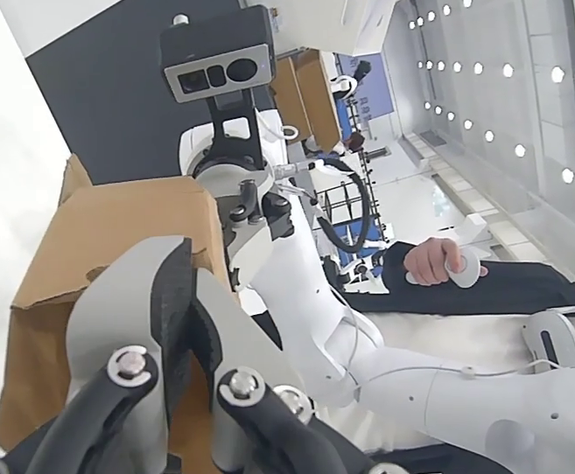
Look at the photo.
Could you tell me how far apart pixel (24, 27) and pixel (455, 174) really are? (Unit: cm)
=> Straight line: 692.4 centimeters.
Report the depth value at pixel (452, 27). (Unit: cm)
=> Around 754.6 centimeters.
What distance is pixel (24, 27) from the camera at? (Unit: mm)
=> Roughly 1533 millimeters.
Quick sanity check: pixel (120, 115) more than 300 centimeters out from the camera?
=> no
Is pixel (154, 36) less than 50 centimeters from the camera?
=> no
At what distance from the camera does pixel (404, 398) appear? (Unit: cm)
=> Estimated at 47.2 centimeters.
